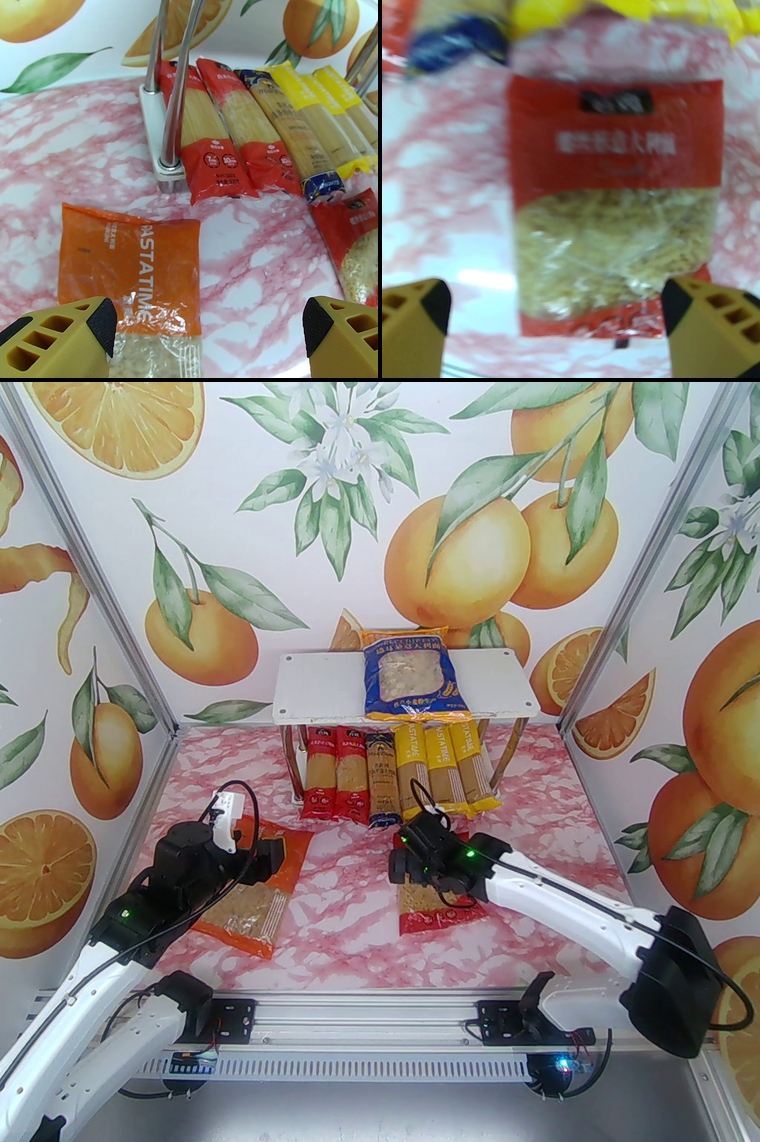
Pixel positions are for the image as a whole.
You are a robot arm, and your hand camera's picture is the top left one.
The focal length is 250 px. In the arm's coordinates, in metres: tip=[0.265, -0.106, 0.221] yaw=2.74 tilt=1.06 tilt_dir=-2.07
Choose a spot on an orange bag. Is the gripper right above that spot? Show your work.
Orange bag: pixel (126, 259)
Where the gripper would land: (168, 324)
Offset right in the picture ≈ -0.049 m
Offset up in the picture ≈ 0.069 m
Picture right, in the arm's axes = (cos(yaw), sin(yaw)) = (cos(2.74), sin(2.74)) = (-0.920, 0.391)
Picture up, in the arm's axes = (-sin(yaw), cos(yaw)) = (-0.391, -0.920)
Move = offset right × picture right + offset up × picture up = -0.049 × (-0.920, 0.391) + 0.069 × (-0.391, -0.920) = (0.018, -0.083) m
New position = tip + move = (0.265, -0.106) + (0.018, -0.083) = (0.283, -0.189) m
Distance to move = √(0.018² + (-0.083)²) = 0.085 m
Lined up (within 0.02 m)? 0.085 ≥ 0.02, so no
